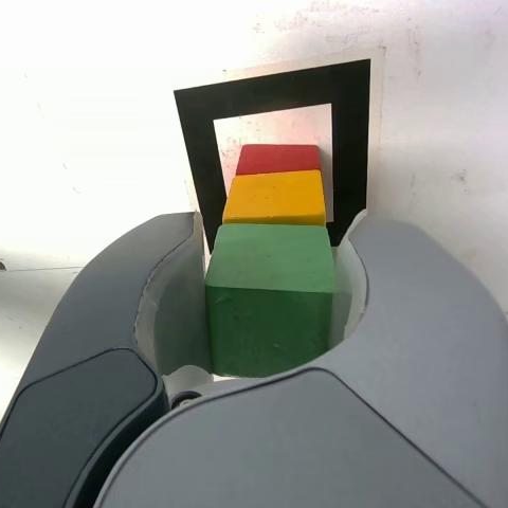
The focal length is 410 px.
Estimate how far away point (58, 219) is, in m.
0.28
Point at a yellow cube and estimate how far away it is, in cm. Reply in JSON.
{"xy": [272, 198], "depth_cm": 17.1}
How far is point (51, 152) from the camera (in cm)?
24.9
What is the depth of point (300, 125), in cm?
21.6
